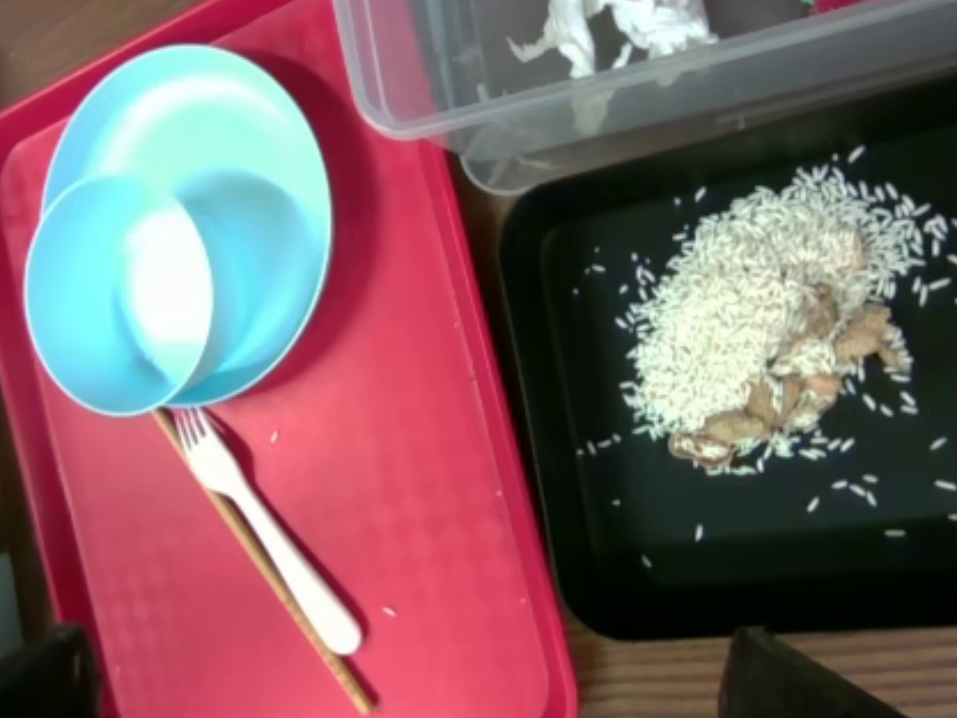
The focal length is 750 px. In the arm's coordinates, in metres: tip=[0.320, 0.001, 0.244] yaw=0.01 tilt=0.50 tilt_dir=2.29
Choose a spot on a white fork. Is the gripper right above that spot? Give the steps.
White fork: pixel (209, 457)
Spot straight below the gripper: (604, 438)
Gap right in the picture ≈ -0.204 m
Gap up in the picture ≈ -0.020 m
Picture right, in the arm's axes = (cos(yaw), sin(yaw)) = (cos(0.01), sin(0.01)) = (1.000, 0.010)
Picture up, in the arm's axes = (-sin(yaw), cos(yaw)) = (-0.010, 1.000)
Move = gap right × picture right + gap up × picture up = -0.204 × (1.000, 0.010) + (-0.020) × (-0.010, 1.000) = (-0.204, -0.022) m
Target = tip + move = (0.320, 0.001) + (-0.204, -0.022) = (0.116, -0.021) m
Distance to move = √((-0.204)² + (-0.022)²) = 0.205 m
Lined up (within 0.02 m)? 0.205 ≥ 0.02, so no
